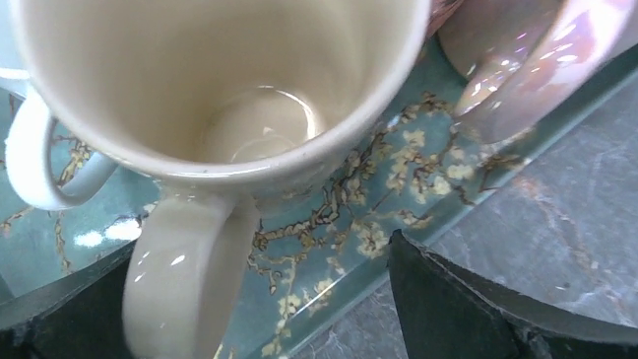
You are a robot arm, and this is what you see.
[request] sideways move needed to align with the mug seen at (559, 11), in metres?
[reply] 0.089 m to the right
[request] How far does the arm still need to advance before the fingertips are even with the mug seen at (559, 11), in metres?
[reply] Approx. 0.045 m
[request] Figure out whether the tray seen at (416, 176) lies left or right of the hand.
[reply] Right
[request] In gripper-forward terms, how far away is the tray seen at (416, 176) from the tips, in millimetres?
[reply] Approx. 67 mm
